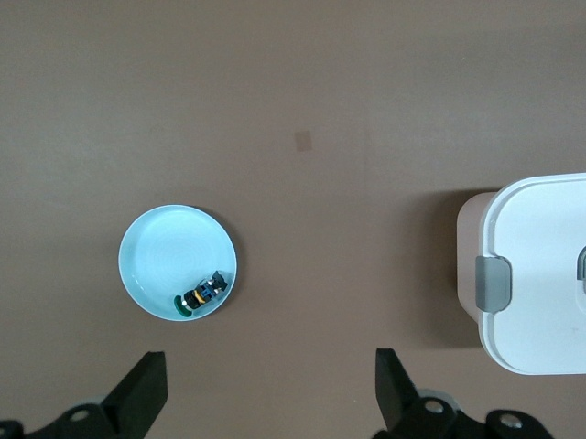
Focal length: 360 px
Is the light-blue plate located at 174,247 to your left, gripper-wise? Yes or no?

yes

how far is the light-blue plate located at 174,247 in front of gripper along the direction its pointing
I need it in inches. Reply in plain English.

I'd say 15.7 inches.

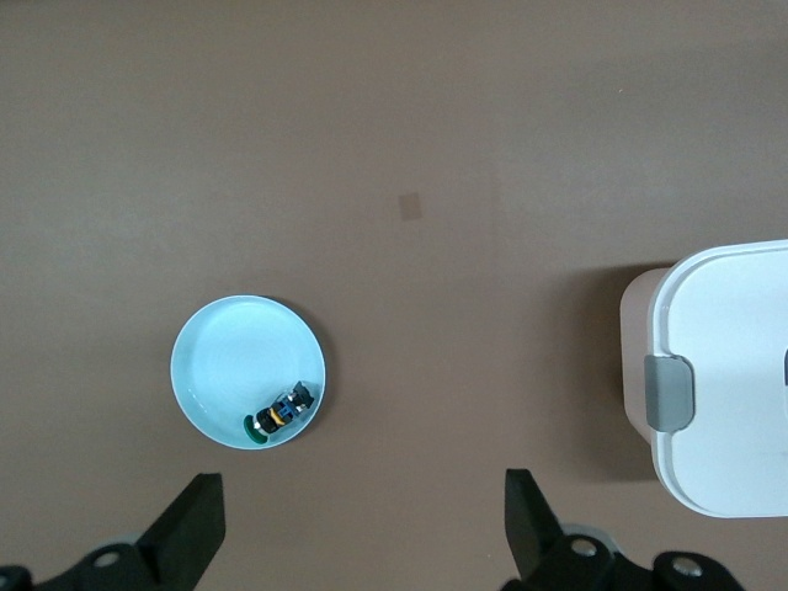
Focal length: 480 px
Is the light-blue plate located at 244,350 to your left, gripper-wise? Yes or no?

yes

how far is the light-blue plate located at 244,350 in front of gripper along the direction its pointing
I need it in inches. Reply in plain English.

I'd say 16.0 inches.

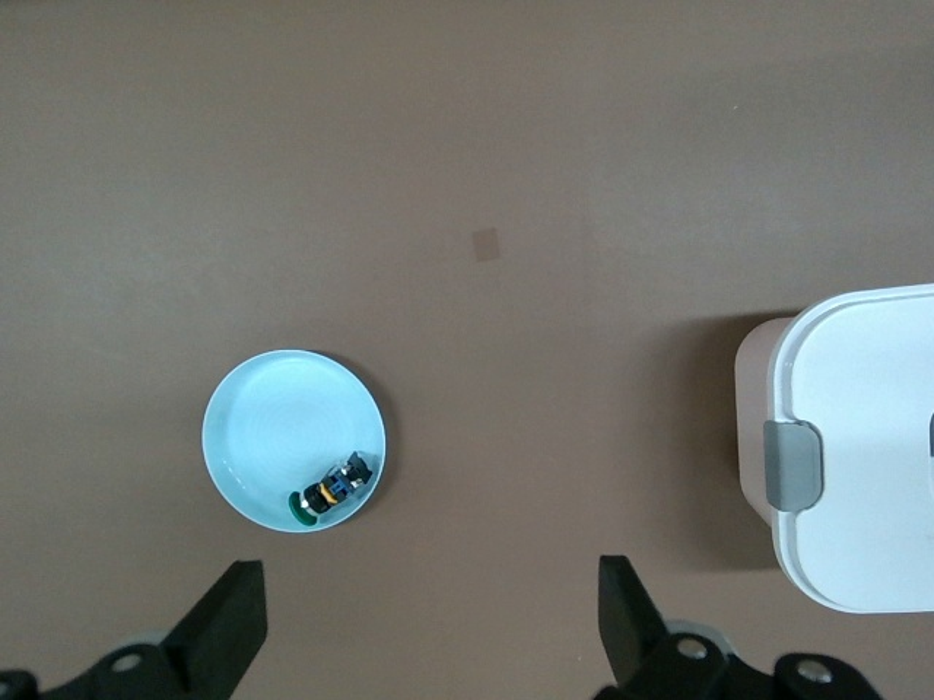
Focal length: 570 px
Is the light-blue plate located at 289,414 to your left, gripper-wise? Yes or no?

yes

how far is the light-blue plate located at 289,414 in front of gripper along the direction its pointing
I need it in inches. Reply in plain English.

I'd say 16.0 inches.

